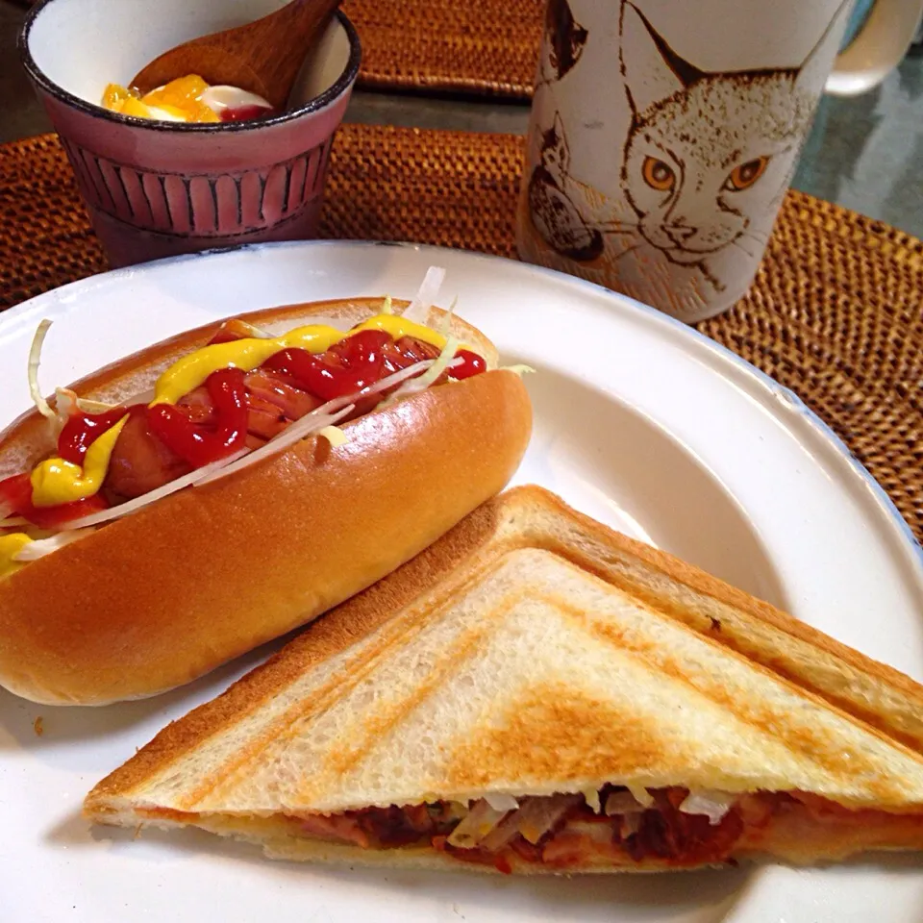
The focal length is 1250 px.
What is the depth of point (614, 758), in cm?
29.2
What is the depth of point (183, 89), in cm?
38.9
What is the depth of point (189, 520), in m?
0.298
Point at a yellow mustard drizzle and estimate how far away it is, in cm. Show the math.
Position in the image: (188, 379)
Edges: (0, 560), (400, 317)
Apparent span = sqrt((400 - 0)**2 + (560 - 317)**2) = 468 px
Real span ~ 11.5 cm
Depth = focal length * real span / apparent span = 1250 * 11.5 / 468 = 30.7 cm
